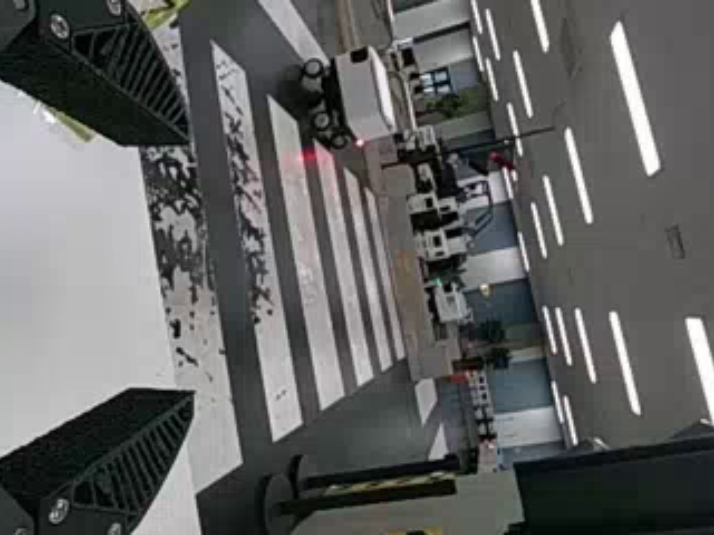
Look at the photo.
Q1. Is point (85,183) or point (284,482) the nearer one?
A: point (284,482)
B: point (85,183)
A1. B

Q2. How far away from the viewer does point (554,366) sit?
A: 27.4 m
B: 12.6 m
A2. B

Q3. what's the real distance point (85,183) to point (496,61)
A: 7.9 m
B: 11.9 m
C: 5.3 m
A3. B

